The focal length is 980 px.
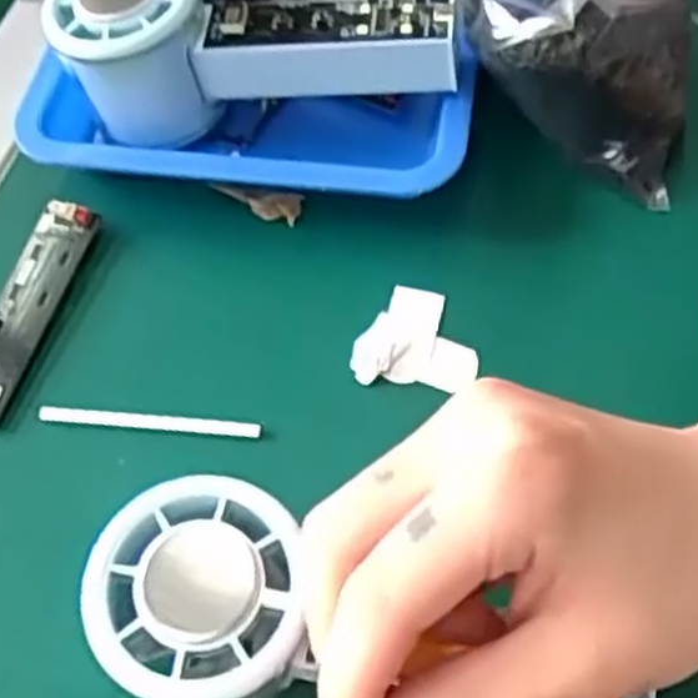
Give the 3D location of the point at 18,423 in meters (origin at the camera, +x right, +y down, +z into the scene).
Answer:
(-0.115, 0.026, 0.348)

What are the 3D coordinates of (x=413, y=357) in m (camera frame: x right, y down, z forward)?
(0.023, 0.003, 0.345)

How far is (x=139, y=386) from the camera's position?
1.145ft

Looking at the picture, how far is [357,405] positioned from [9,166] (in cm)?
16.3

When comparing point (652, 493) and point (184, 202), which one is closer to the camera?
point (652, 493)

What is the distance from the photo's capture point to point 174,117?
0.385 m

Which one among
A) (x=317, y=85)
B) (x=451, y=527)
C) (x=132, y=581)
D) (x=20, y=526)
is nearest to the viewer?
(x=451, y=527)

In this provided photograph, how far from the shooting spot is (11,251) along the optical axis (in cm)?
37.4

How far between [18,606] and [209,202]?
160 mm

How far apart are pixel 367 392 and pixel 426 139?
4.40 inches

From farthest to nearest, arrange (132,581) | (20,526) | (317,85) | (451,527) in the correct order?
(317,85) > (20,526) > (132,581) > (451,527)

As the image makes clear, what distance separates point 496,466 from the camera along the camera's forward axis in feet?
0.689

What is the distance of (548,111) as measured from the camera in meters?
0.361

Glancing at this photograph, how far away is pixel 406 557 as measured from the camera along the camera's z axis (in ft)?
0.697

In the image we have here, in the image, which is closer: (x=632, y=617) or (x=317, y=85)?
(x=632, y=617)

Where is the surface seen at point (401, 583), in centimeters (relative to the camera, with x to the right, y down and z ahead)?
(1.1, 5.0, 21.2)

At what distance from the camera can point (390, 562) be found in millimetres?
214

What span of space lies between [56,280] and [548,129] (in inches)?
7.66

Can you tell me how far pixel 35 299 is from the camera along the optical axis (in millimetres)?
366

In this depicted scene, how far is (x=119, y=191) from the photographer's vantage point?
1.264ft

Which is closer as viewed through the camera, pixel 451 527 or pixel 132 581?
pixel 451 527

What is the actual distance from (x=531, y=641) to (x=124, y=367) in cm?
19.0

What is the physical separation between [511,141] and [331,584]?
0.675ft
